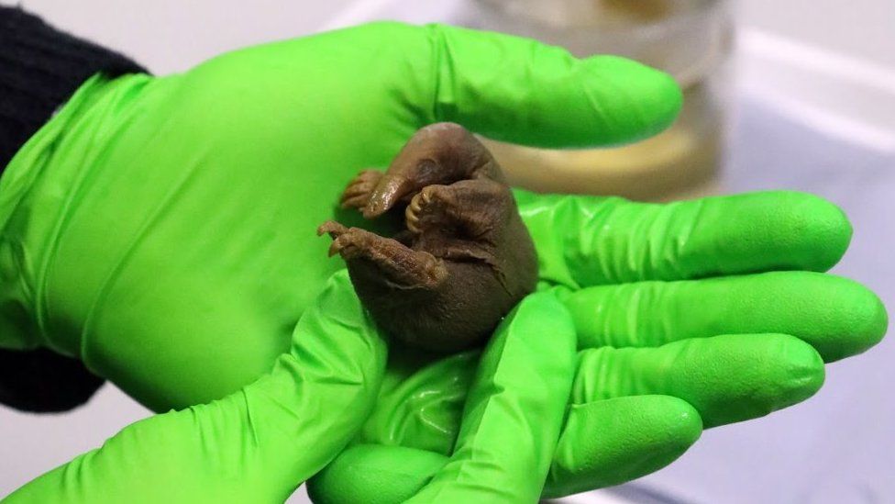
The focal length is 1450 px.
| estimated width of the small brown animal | 5 cm |
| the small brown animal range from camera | 34 cm |
